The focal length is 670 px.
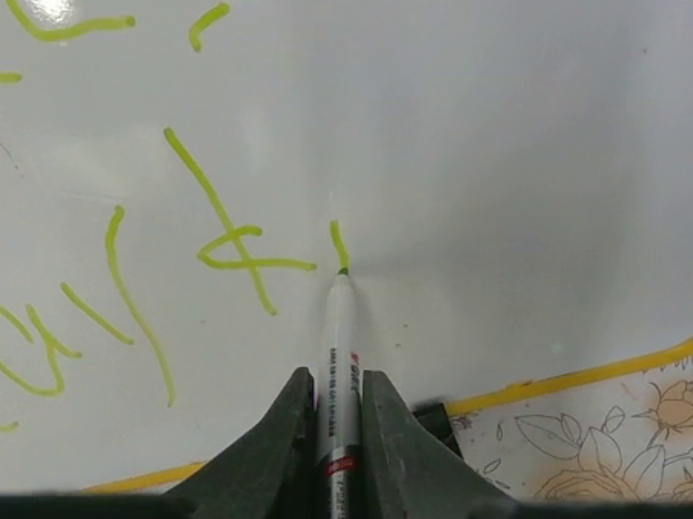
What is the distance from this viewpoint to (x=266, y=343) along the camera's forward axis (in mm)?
214

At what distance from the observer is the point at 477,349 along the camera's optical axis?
0.21m

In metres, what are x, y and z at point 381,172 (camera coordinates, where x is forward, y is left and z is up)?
(0.187, -0.010, 0.024)

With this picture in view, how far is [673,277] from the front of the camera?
204 millimetres

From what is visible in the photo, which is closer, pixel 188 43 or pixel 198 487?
pixel 198 487

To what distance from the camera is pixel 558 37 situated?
170 mm

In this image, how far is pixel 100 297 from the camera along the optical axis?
0.21 metres

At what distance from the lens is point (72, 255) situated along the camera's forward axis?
0.20 meters

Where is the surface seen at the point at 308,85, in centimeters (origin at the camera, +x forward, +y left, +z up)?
(17.5, 1.0, 4.5)

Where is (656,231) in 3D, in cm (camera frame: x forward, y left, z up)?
(19.7, -9.2, 0.8)

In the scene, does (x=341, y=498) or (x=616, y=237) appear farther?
(x=616, y=237)

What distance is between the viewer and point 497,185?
0.19 metres

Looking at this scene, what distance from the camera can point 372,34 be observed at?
17.0 centimetres

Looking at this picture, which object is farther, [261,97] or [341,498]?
[261,97]

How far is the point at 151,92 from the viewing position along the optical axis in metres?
0.18

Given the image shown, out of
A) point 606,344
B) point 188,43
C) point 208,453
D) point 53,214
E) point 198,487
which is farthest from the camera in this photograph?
point 208,453

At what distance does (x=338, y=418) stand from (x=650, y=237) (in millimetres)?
129

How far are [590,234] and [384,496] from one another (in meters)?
0.14

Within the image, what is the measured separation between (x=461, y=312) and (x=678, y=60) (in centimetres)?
9.1

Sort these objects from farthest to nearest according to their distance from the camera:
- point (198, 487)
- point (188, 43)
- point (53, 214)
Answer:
1. point (53, 214)
2. point (188, 43)
3. point (198, 487)

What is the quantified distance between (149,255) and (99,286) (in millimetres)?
21

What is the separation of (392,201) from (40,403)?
0.14 metres

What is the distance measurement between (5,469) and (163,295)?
0.11 m
